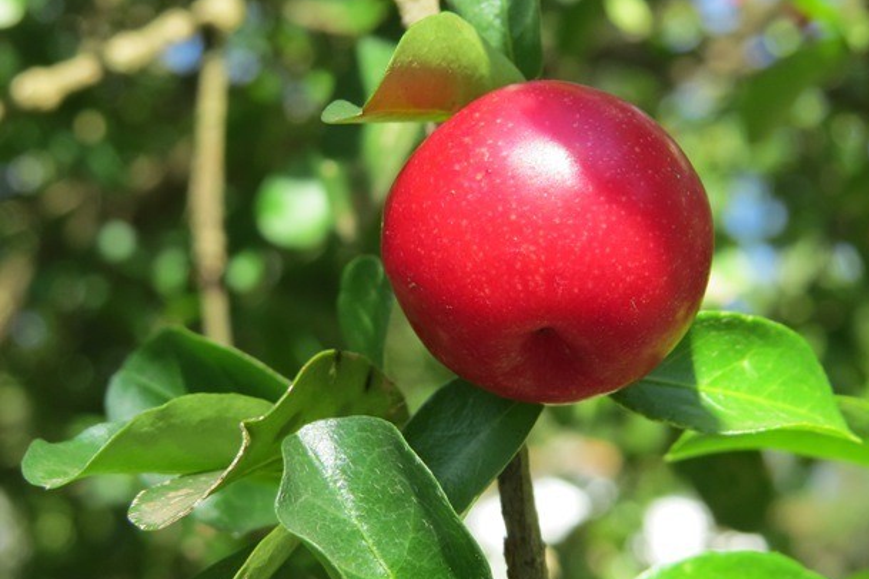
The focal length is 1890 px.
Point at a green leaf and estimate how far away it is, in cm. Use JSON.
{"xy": [859, 451], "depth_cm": 14.7}
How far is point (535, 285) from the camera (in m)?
0.122
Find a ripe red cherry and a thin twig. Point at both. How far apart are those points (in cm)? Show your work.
Ripe red cherry: pixel (550, 241), depth ~ 12.2 cm
Thin twig: pixel (210, 196), depth ~ 20.4 cm
Offset across the image ~ 3.8 cm
Depth offset = 20.4 - 12.2 = 8.2 cm
Straight-line distance = sqrt(offset across the image**2 + depth offset**2) = sqrt(3.8**2 + 8.2**2) = 9.0 cm
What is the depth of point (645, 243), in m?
0.123
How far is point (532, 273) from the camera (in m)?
0.122
